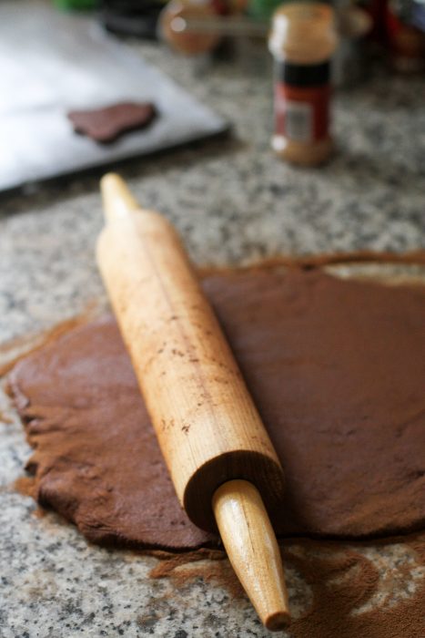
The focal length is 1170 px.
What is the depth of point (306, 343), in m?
0.883
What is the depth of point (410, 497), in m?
0.765
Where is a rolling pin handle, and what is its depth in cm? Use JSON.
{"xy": [252, 549], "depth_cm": 68.5}
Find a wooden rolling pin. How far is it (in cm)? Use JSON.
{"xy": [196, 393], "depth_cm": 74.6}
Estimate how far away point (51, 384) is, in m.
0.865
